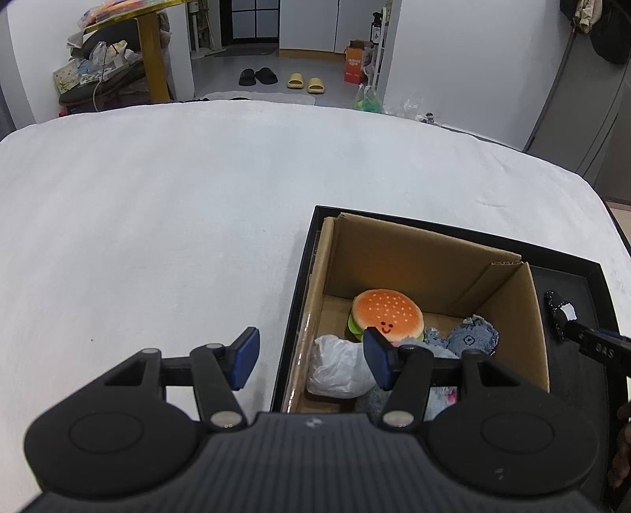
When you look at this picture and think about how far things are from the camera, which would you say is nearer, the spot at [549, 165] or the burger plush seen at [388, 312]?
The burger plush seen at [388, 312].
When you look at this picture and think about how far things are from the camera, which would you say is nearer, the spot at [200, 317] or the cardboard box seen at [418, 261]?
The cardboard box seen at [418, 261].
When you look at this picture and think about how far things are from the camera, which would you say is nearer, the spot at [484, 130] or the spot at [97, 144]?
The spot at [97, 144].
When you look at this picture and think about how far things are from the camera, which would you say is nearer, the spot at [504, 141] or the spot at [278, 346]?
The spot at [278, 346].
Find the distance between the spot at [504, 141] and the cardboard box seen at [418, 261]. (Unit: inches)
65.0 in.
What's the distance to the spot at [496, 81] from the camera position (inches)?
41.0 in.
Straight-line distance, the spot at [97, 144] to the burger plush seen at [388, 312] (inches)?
23.4 in.
